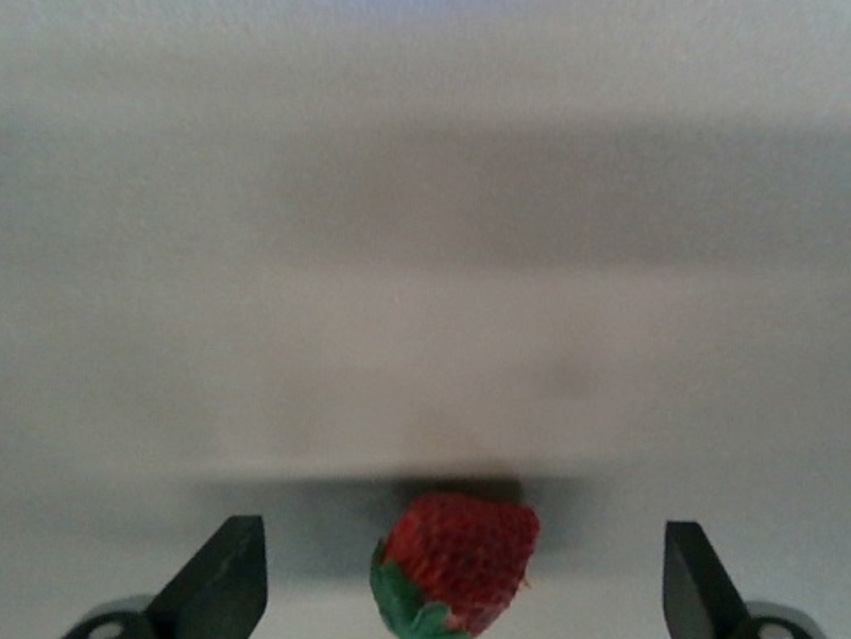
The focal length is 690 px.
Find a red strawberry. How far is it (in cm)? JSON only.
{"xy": [451, 562], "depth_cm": 14.9}
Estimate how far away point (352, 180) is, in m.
0.138
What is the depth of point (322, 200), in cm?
13.9
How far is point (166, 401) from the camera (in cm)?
14.9
